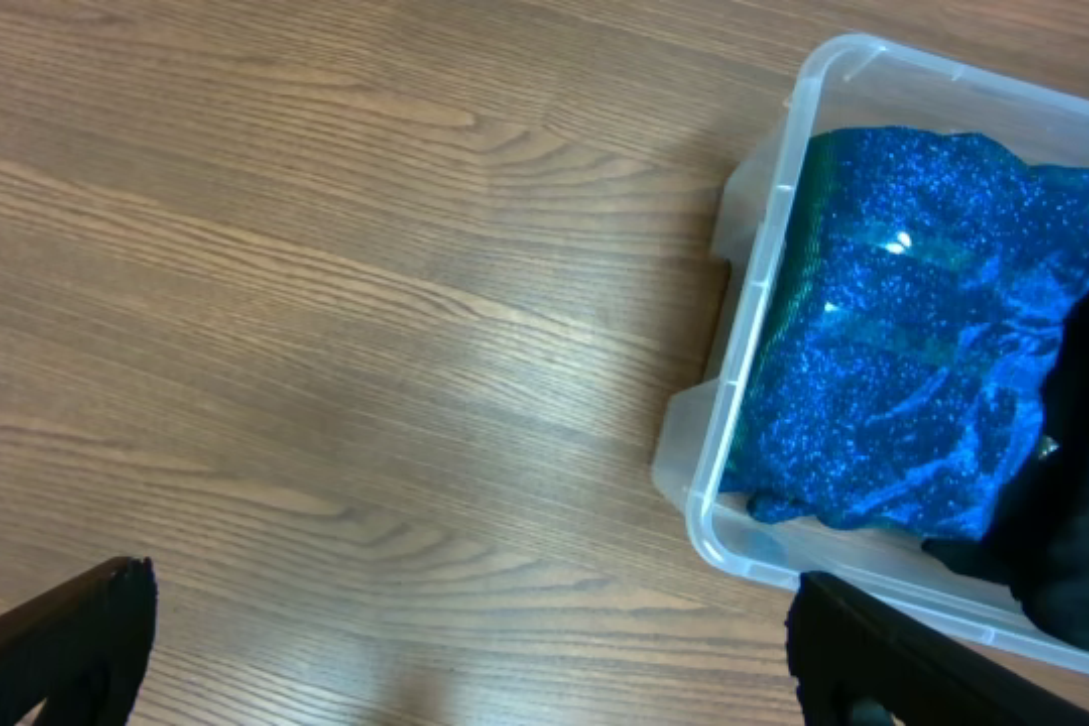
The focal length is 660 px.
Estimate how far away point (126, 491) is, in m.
0.45
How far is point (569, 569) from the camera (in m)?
0.45
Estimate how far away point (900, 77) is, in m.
0.33
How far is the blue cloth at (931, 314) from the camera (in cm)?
33.3
